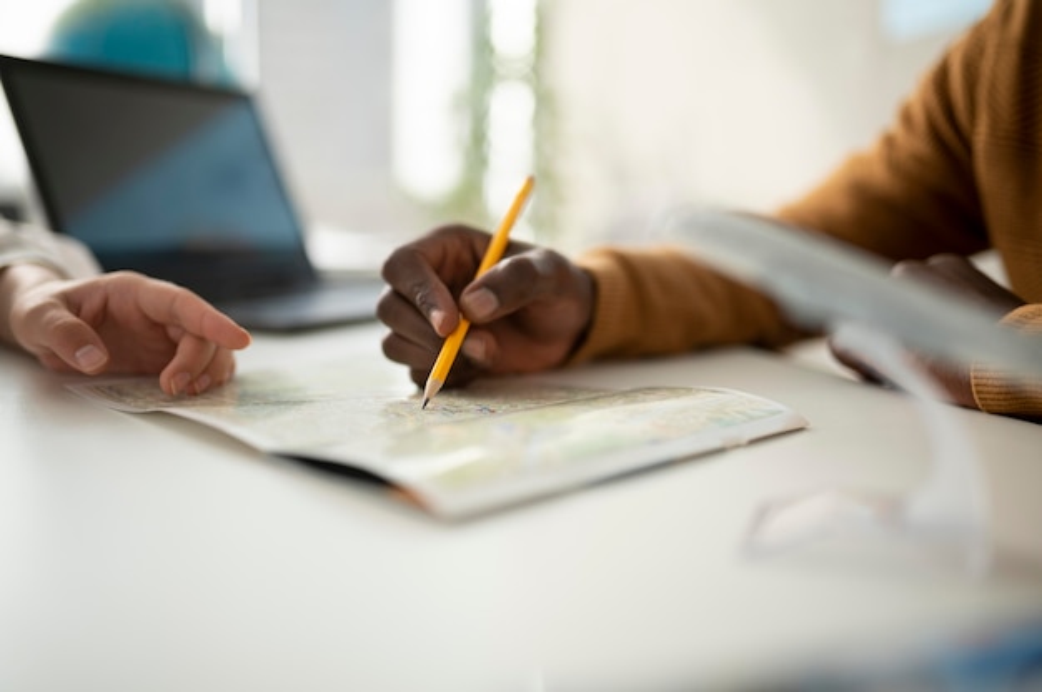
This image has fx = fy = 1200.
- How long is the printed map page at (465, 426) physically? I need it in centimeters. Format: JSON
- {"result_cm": 36.0}
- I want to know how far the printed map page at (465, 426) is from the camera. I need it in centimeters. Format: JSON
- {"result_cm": 59.3}
